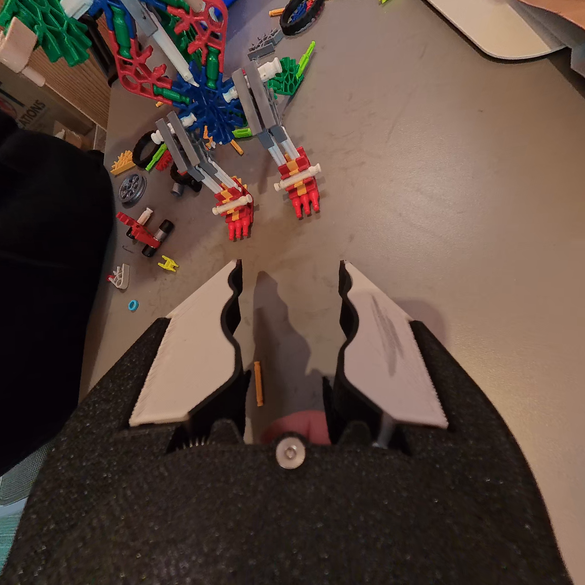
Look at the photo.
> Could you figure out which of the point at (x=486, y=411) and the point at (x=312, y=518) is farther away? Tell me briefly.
The point at (x=486, y=411) is the more distant one.
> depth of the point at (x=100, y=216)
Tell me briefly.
27.1 centimetres, roughly.
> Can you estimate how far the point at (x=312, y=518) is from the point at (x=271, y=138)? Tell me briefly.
Close to 16.4 centimetres.
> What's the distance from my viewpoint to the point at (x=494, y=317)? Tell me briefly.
Its depth is about 11.7 centimetres.
